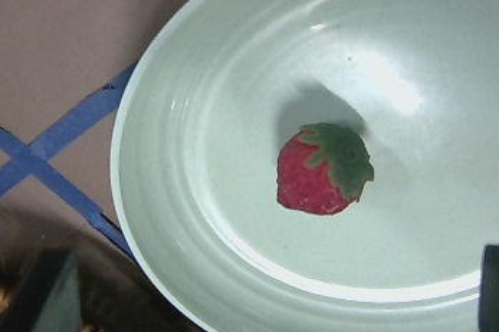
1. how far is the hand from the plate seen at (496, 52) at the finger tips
Around 108 millimeters.
